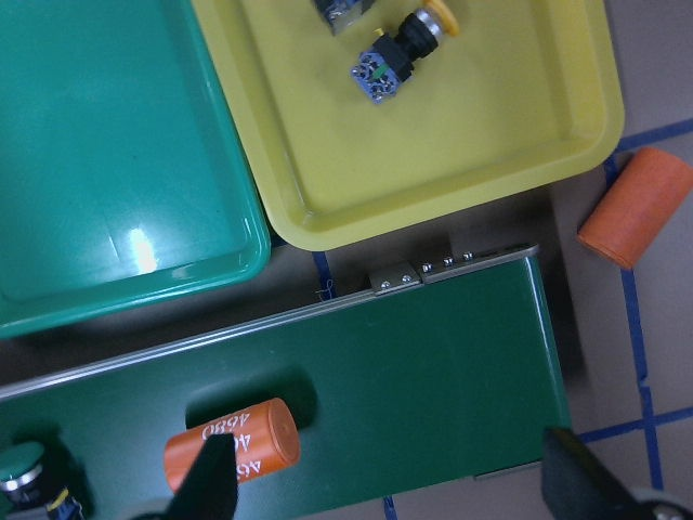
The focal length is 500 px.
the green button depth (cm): 35.3
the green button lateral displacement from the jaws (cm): left: 24.4
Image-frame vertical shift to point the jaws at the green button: down
